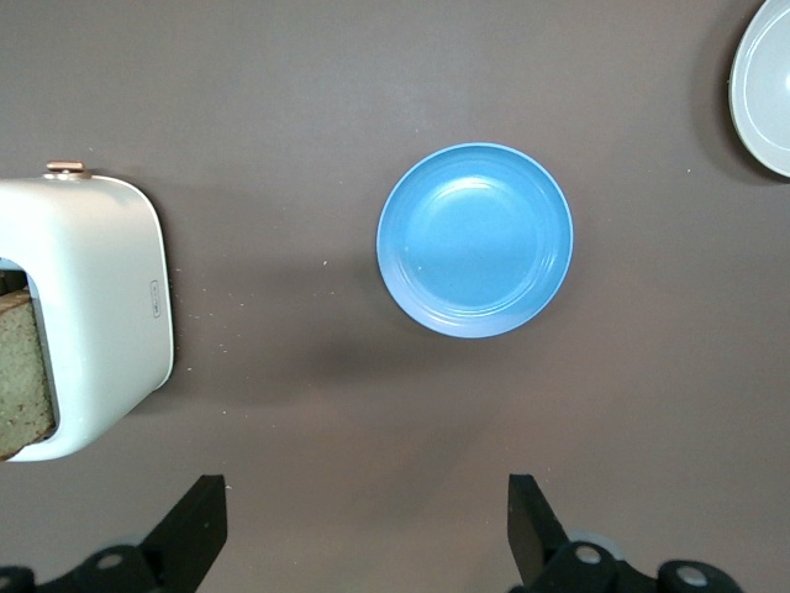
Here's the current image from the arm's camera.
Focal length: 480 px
**Question:** how wide the blue plate @ [475, 240] is? Use a full sentence.
**Answer:** Edge to edge, the blue plate @ [475, 240] spans 19.9 cm.

**Question:** Range to the white toaster @ [87, 321]? Use a full sentence.
**Answer:** From where the picture was taken, the white toaster @ [87, 321] is about 36.9 cm away.

**Question:** Determine the distance from the blue plate @ [475, 240] to the white toaster @ [87, 321]. Use a full sentence.
**Answer:** The distance separating the blue plate @ [475, 240] and the white toaster @ [87, 321] is roughly 35.7 cm.

